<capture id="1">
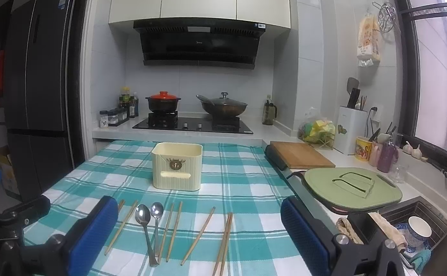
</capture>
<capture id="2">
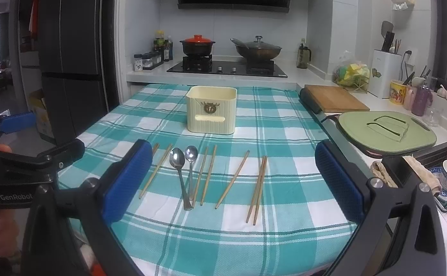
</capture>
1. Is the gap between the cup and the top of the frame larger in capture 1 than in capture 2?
Yes
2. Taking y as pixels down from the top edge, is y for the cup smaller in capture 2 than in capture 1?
Yes
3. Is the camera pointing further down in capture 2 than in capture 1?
Yes
